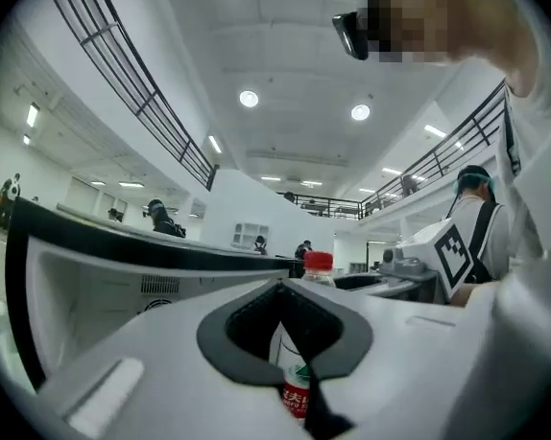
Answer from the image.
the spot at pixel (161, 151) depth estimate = 2.32 metres
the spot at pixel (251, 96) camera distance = 3.15 metres
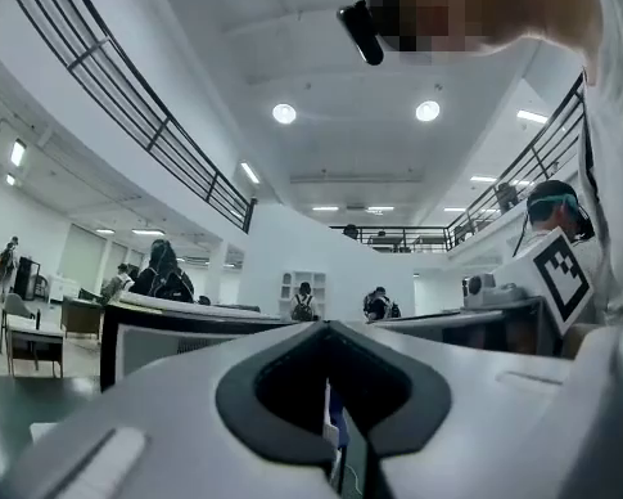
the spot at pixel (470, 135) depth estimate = 3.97 metres
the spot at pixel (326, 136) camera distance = 5.23 metres
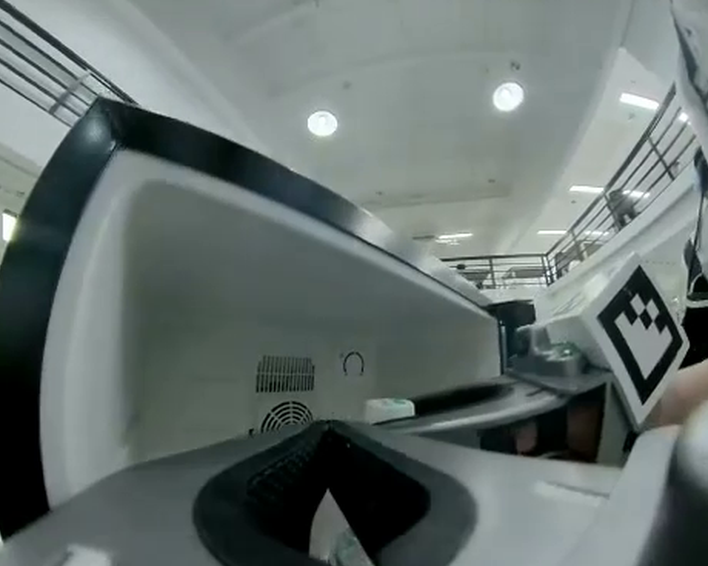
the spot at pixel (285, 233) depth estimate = 0.10 metres
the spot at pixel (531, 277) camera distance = 5.59 metres
